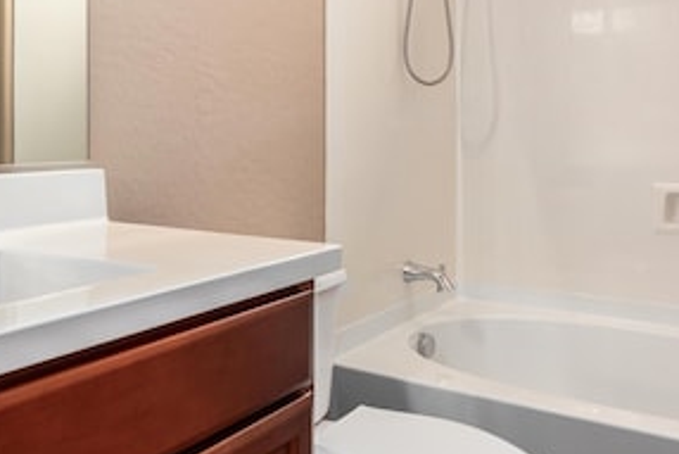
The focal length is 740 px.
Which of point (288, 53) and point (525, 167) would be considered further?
point (525, 167)

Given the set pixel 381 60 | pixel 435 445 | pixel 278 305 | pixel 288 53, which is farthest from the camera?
pixel 381 60

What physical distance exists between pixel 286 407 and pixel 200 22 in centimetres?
92

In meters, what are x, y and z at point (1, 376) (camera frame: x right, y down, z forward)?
(-0.27, 0.12, 0.61)

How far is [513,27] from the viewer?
2.53 m

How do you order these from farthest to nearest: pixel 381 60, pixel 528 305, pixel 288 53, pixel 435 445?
1. pixel 528 305
2. pixel 381 60
3. pixel 288 53
4. pixel 435 445

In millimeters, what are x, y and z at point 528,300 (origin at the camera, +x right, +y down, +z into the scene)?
(653, 243, 2605)

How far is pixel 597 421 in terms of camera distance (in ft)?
5.49

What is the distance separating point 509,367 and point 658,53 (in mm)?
1115

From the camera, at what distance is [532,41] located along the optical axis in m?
2.50

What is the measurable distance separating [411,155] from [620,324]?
2.76ft

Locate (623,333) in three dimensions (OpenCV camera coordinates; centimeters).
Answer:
(88, 32, 234)

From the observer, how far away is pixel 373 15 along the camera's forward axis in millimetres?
2147

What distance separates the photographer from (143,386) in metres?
0.74

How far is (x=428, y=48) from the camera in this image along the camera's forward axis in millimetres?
2449

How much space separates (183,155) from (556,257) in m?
1.49

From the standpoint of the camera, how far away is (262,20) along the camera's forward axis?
172 centimetres

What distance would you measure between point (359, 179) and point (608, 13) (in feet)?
3.36

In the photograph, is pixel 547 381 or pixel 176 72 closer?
pixel 176 72

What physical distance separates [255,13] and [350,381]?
38.1 inches

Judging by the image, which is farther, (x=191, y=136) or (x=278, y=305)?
(x=191, y=136)

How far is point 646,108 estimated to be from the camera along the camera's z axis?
2.33 meters

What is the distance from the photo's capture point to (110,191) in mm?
1398
